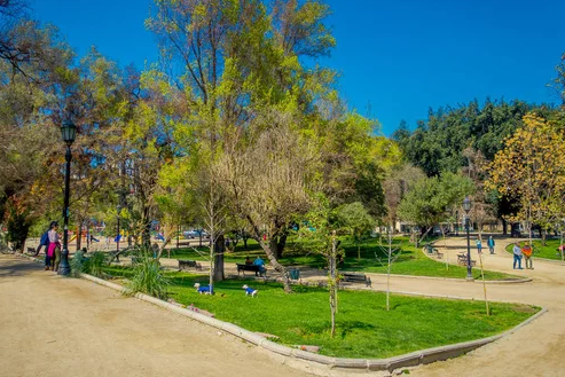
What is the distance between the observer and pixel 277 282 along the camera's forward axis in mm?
19947

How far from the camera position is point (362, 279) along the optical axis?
18732 millimetres

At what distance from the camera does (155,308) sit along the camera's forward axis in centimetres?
939

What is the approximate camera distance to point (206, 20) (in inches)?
756

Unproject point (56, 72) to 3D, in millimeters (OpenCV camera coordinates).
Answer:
(-13291, -6811, 25190)

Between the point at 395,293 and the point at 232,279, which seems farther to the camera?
the point at 232,279

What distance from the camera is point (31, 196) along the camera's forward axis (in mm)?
27441

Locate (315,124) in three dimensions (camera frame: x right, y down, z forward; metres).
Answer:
(1.81, -3.51, 23.55)

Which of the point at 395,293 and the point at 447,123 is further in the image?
the point at 447,123

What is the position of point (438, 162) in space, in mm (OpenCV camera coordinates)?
(22632, -3824, 62706)

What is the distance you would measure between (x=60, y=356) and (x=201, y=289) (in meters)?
7.48

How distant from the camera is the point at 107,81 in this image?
91.9ft

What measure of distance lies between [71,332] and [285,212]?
9185 mm

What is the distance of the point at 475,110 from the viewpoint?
210 feet

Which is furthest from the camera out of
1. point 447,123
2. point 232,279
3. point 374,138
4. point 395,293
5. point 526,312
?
point 447,123

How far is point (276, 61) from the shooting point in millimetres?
21467

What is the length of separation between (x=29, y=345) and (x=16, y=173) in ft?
51.8

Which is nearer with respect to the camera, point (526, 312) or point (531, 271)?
point (526, 312)

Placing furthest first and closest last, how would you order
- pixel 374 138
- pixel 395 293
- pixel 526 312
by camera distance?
pixel 374 138
pixel 395 293
pixel 526 312

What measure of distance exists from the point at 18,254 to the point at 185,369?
23669 mm

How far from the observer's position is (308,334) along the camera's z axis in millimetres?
8691

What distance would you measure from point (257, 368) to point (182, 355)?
1162 mm

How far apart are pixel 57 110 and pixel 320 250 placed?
76.6 ft
